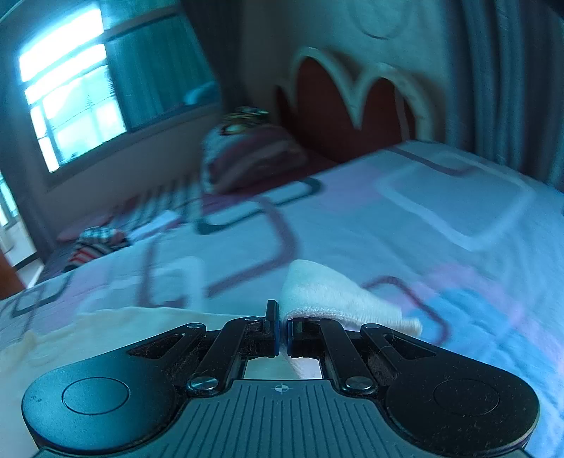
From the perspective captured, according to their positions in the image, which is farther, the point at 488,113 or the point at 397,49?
the point at 397,49

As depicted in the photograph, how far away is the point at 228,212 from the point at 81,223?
5.601 feet

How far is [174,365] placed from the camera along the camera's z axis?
6.2 cm

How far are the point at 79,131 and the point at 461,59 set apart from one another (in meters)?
2.510

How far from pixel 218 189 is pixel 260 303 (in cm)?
110.6

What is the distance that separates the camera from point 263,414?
0.047m

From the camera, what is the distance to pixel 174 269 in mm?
384

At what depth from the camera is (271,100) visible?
1.740 m

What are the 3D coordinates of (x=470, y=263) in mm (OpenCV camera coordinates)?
(218, 24, 248)

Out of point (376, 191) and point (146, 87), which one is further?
point (146, 87)

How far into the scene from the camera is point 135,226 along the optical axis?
1275 mm

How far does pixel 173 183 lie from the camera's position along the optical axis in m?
1.692

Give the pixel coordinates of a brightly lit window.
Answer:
(71,88)

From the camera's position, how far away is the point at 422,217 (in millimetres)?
337

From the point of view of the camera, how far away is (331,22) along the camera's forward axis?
865mm

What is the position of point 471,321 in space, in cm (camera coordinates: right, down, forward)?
(18.1, 7.5, 19.5)

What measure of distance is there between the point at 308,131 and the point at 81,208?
5.875ft

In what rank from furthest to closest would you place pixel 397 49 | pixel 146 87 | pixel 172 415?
pixel 146 87 > pixel 397 49 > pixel 172 415
